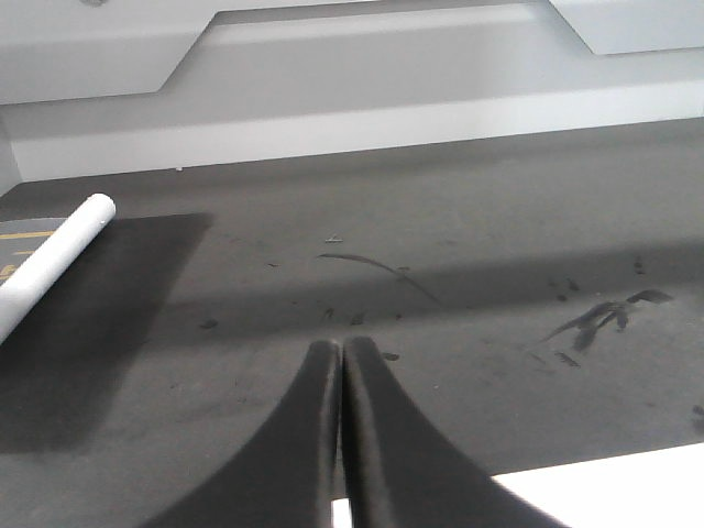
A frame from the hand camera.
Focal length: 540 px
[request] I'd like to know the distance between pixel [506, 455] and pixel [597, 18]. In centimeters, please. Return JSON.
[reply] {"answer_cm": 82.4}
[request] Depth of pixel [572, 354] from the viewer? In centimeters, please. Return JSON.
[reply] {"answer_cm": 40.0}
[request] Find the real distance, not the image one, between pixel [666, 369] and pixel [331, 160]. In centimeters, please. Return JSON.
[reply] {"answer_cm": 63.4}
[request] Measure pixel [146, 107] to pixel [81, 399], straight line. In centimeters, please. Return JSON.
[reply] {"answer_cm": 61.0}
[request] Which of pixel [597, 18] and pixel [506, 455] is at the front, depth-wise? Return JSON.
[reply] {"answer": "pixel [506, 455]"}
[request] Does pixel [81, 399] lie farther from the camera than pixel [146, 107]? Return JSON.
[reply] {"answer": false}
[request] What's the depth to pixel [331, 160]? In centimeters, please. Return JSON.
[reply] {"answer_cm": 92.2}
